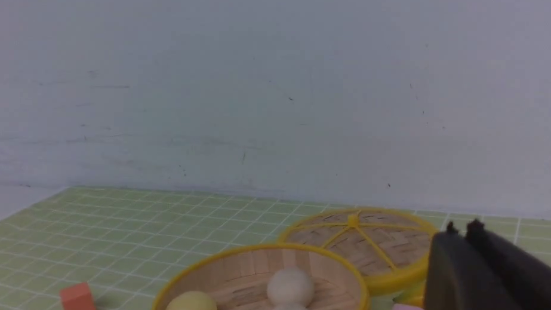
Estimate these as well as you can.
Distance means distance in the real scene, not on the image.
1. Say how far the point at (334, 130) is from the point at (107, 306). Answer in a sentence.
The distance from the point at (334, 130) to the point at (107, 306) is 43.3 centimetres.
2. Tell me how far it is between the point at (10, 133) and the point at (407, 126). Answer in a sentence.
The direct distance between the point at (10, 133) and the point at (407, 126) works out to 88.6 centimetres.
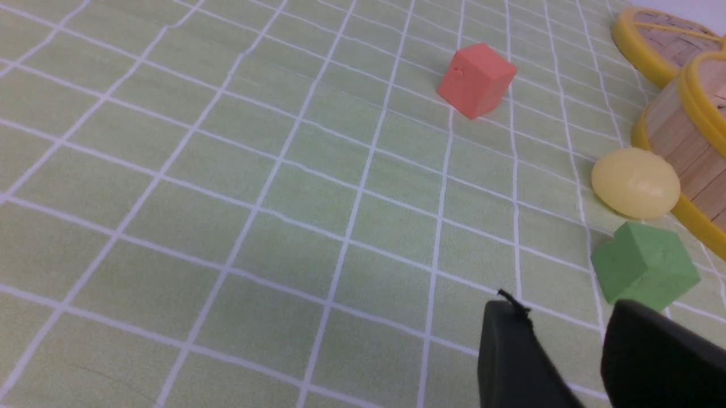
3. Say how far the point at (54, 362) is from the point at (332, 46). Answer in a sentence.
The distance from the point at (54, 362) to the point at (332, 46) is 28.2 centimetres.
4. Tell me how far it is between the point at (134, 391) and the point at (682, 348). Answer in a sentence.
The direct distance between the point at (134, 391) and the point at (682, 348) works out to 16.6 centimetres.
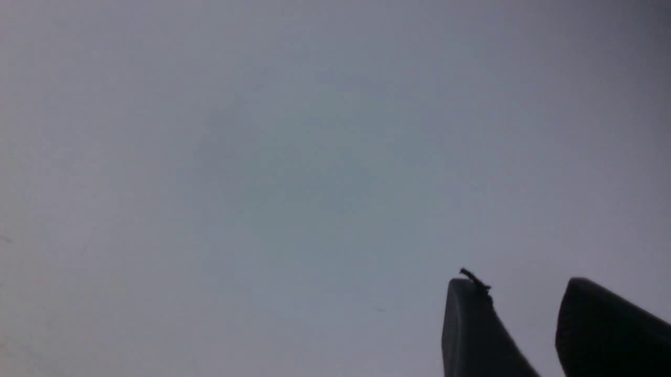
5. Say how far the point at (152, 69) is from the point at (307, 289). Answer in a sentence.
The distance from the point at (152, 69) to the point at (307, 289) is 37.5 centimetres.
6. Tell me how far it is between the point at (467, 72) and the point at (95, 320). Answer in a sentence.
The direct distance between the point at (467, 72) and the point at (95, 320) works out to 63.7 centimetres.
